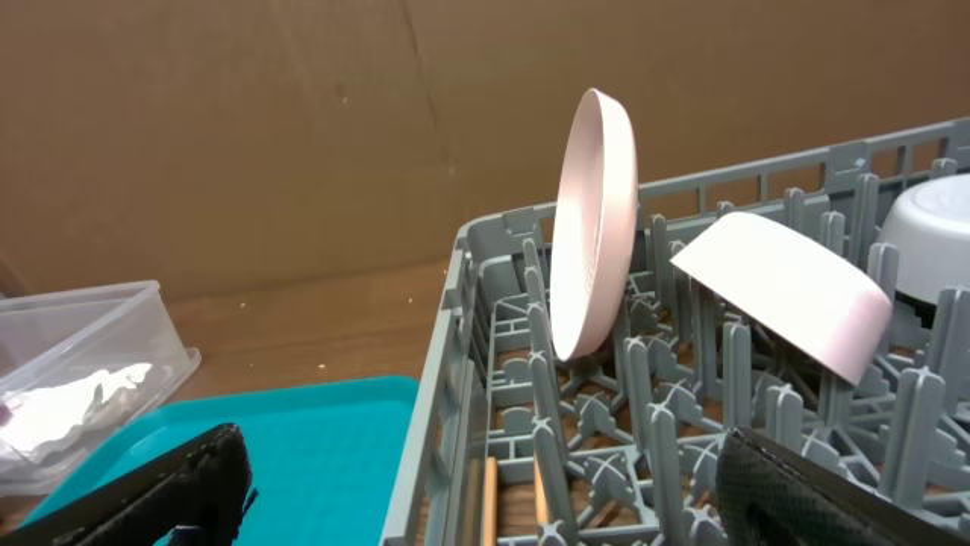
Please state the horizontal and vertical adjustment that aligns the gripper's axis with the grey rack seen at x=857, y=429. Right by 0.209 metres, down by 0.122 metres
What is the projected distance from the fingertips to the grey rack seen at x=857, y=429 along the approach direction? 0.140 metres
